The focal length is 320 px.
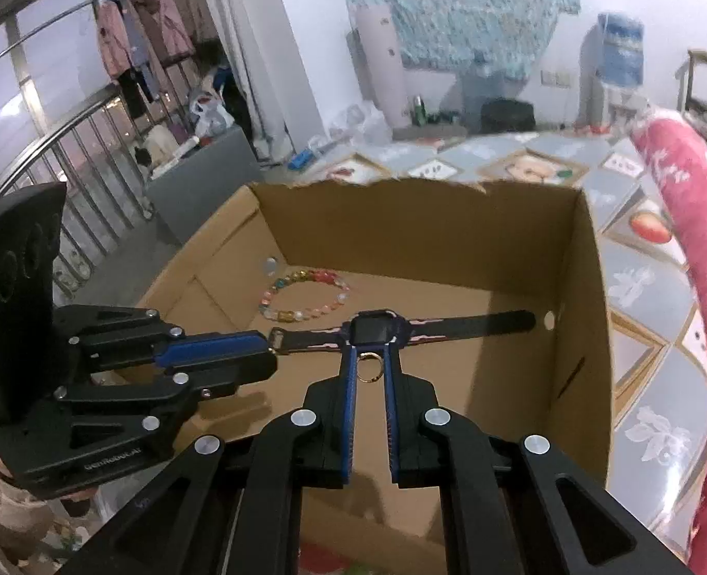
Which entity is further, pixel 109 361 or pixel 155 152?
pixel 155 152

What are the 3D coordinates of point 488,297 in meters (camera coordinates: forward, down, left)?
(0.265, 0.009, -0.120)

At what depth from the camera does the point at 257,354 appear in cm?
15.0

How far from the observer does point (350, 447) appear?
0.07 m

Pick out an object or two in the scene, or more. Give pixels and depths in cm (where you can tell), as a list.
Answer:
- gold ring (368, 368)
- open cardboard box (418, 218): 24.5 cm
- railing (57, 145)
- dark smartwatch (371, 329): 26.0 cm
- multicoloured bead bracelet (304, 295)

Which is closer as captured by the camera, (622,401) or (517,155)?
(622,401)

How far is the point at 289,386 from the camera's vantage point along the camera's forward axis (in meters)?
0.26

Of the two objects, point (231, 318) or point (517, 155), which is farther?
point (517, 155)

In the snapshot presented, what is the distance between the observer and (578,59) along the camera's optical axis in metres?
1.04

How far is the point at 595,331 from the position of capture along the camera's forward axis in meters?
0.12

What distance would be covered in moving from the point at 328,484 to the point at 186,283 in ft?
0.78

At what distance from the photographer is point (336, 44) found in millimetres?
1472

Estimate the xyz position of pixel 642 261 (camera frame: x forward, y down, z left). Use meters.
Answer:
(0.213, -0.023, -0.280)

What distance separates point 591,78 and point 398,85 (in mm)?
1143

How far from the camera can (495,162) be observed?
0.42m

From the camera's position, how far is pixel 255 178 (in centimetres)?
149.8

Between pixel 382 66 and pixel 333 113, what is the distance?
404mm

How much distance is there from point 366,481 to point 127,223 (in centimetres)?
264.0
